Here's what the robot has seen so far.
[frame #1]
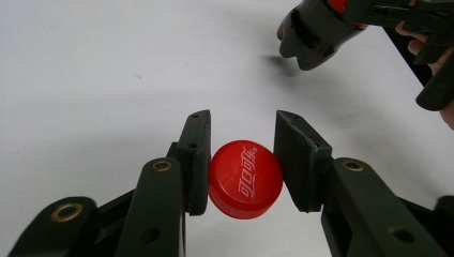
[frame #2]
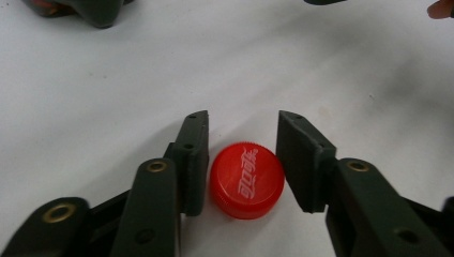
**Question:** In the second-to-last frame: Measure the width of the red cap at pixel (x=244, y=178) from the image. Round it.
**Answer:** Width-wise, the red cap at pixel (x=244, y=178) comes in at 3 cm.

